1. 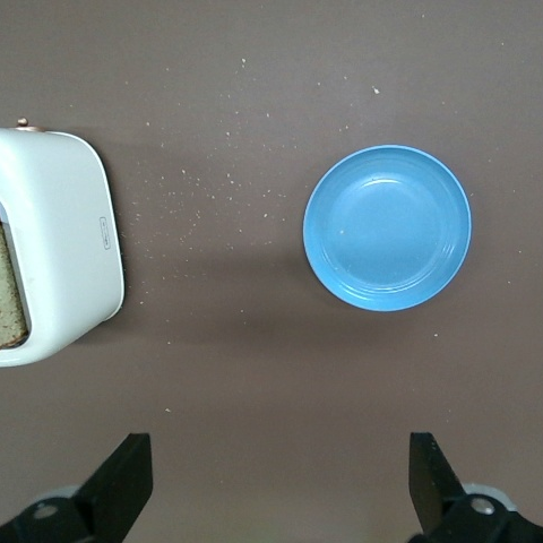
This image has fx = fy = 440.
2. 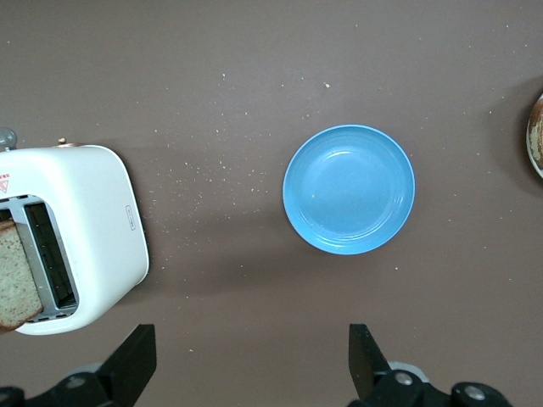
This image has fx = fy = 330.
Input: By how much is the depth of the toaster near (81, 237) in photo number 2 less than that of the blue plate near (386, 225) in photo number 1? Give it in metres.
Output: 0.159
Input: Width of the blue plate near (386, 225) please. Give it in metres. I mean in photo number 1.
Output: 0.197
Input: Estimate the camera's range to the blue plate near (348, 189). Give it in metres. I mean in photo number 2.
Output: 0.511
